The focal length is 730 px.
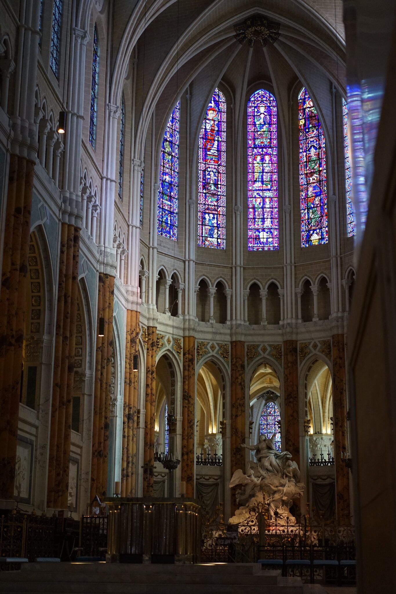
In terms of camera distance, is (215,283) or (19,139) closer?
(19,139)

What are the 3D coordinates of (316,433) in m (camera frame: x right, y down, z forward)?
(5.60, 6.47, 34.41)

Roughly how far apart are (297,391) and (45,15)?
1599cm

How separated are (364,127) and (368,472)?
103 cm

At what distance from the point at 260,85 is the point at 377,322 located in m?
30.6

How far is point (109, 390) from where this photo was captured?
2109 centimetres

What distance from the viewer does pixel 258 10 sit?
2727cm

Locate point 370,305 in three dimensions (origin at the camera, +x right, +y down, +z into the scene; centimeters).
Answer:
(48, 2, 201)

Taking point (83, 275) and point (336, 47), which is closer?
point (83, 275)

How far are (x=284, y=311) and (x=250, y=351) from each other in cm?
205

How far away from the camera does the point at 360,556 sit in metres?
2.49

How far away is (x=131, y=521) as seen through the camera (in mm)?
11227

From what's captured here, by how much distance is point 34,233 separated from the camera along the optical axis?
16281 mm

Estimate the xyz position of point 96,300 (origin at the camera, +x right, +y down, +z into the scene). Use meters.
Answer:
(-2.97, 0.09, 21.17)

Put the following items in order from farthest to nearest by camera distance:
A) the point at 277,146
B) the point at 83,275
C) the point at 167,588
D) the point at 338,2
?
1. the point at 277,146
2. the point at 338,2
3. the point at 83,275
4. the point at 167,588

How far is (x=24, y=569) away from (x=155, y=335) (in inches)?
683

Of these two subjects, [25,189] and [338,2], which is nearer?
[25,189]

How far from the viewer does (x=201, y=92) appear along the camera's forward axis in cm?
2995

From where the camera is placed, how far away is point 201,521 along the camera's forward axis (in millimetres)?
12867

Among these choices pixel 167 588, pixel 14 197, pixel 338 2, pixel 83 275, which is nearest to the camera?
pixel 167 588

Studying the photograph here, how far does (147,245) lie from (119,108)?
5.64 metres

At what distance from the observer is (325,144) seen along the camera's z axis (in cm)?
2898

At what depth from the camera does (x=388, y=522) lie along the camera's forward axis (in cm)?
178
